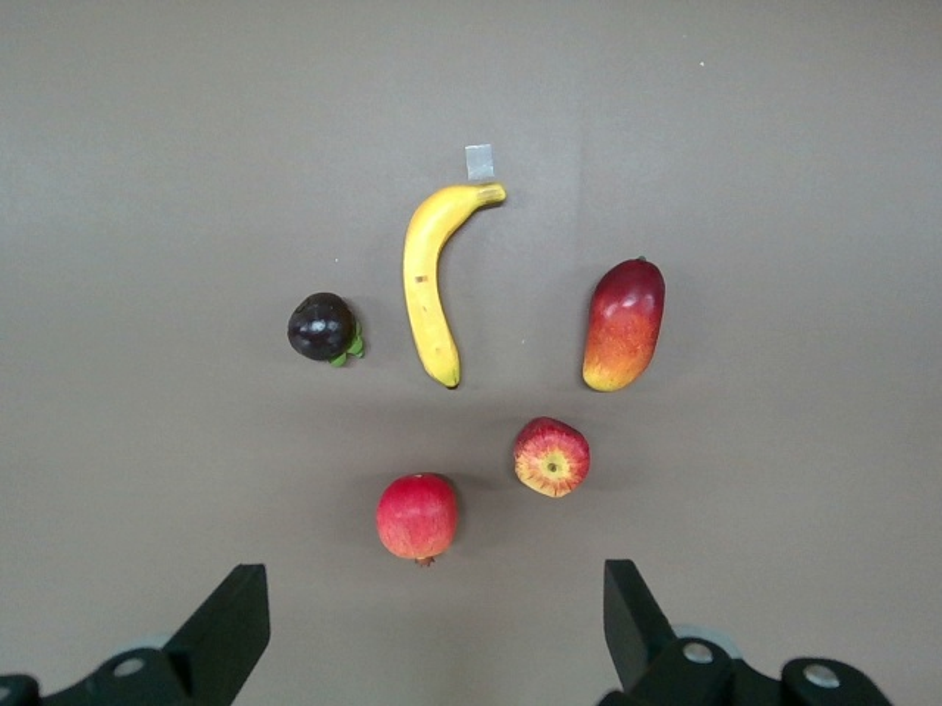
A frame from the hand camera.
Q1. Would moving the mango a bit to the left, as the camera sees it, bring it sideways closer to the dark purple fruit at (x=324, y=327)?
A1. yes

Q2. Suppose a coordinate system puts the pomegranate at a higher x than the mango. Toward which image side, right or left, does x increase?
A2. left

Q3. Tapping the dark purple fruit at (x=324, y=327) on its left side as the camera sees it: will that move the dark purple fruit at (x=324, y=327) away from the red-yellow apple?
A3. no

